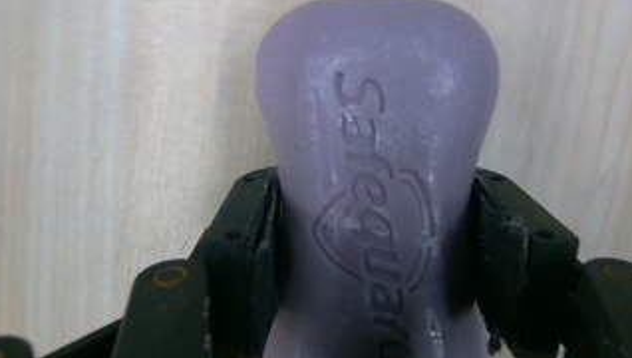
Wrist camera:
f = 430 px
sensor-to-point at column 468, row 325 distance ... 0.081m
the point at column 388, row 40 camera range ... 0.071m
the point at column 426, row 203 camera distance ... 0.075m
the point at column 416, row 130 to the point at column 388, row 40 dist ... 0.016m
the point at column 416, row 130 distance from lens ... 0.073m
